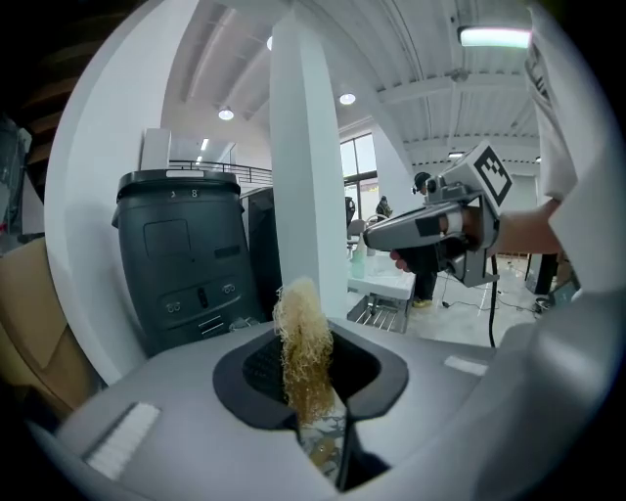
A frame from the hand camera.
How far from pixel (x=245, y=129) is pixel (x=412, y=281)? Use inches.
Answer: 227.4
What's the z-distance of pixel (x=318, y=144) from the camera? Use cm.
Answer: 46.4
